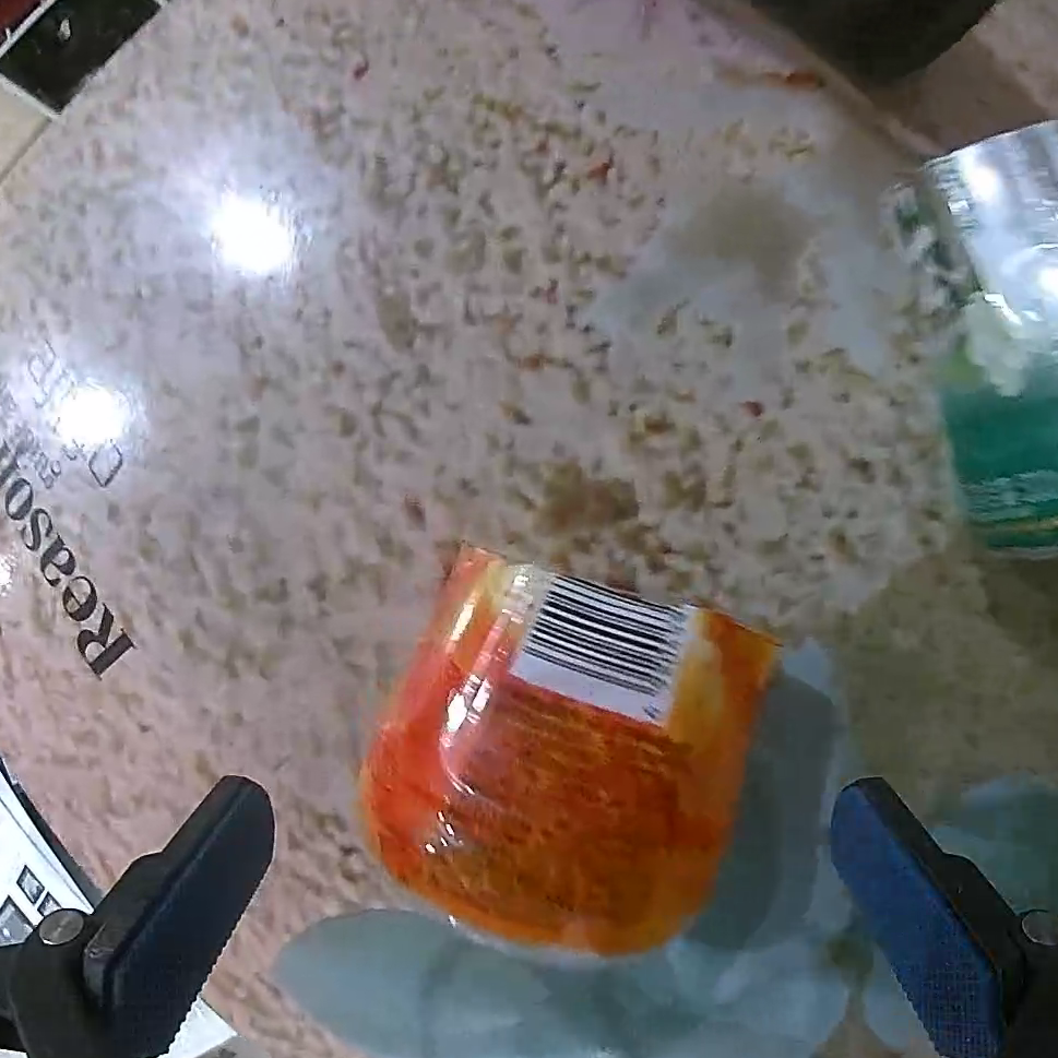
How wide does the orange packet @ (555,765) measure in inches? Just the number. Answer: 2.3
For this image, determine the depth of the orange packet @ (555,765). I need it in inches. Just the number. Answer: 3.5
